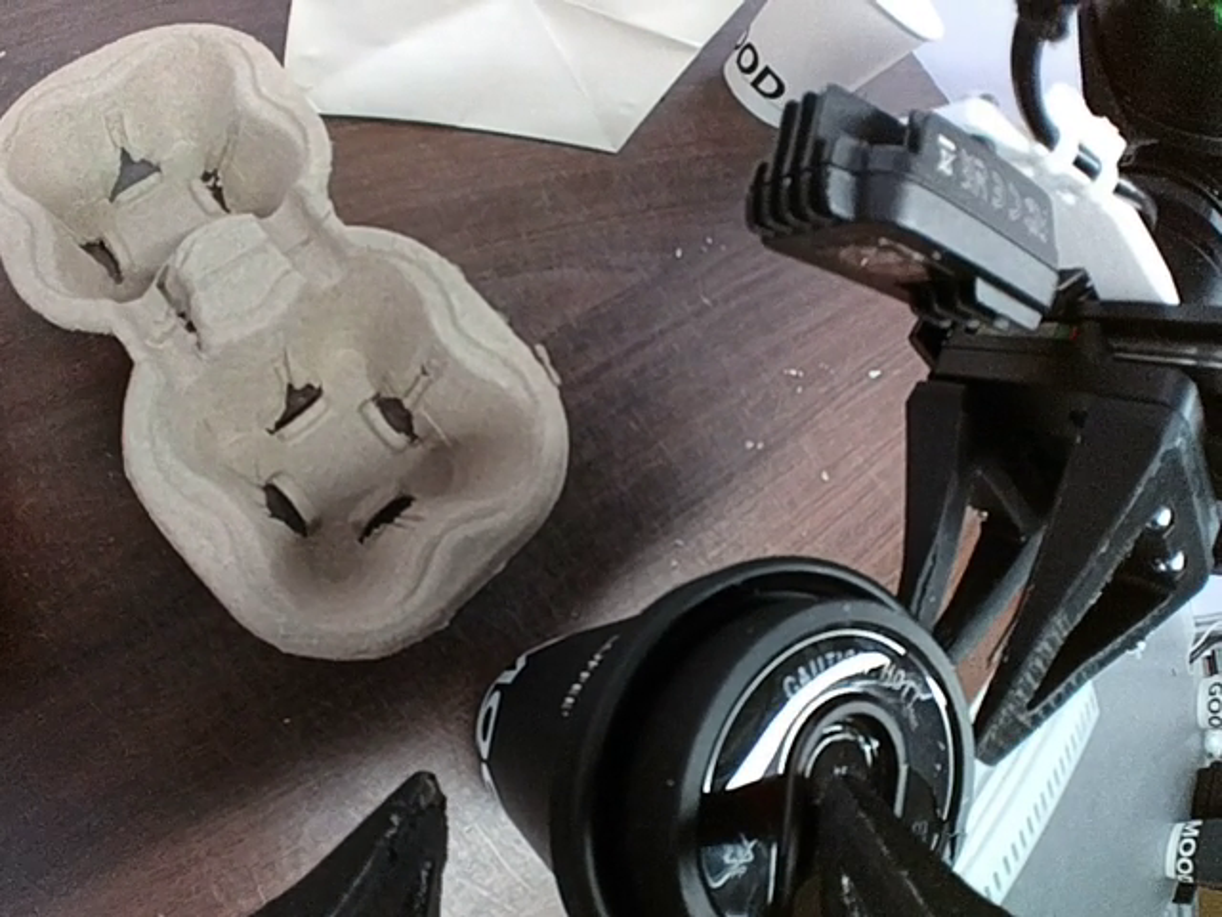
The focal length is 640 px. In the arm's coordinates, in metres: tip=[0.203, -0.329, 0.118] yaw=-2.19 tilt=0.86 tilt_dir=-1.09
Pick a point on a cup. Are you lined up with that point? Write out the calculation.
Cup: at (804, 46)
Going straight down, the gripper lands at: (634, 811)
Gap right in the picture: about 0.120 m
Gap up in the picture: about 0.325 m
Picture right, in the arm's axes = (cos(yaw), sin(yaw)) = (cos(-2.19), sin(-2.19)) = (-0.580, -0.814)
Picture up, in the arm's axes = (-sin(yaw), cos(yaw)) = (0.814, -0.580)
Move = gap right * picture right + gap up * picture up = 0.120 * (-0.580, -0.814) + 0.325 * (0.814, -0.580) = (0.195, -0.286) m
Target = tip + move = (0.203, -0.329) + (0.195, -0.286) = (0.398, -0.615) m
Length of the move = sqrt(0.195^2 + (-0.286)^2) = 0.346 m
Lined up (within 0.02 m)? 0.346 >= 0.02, so no
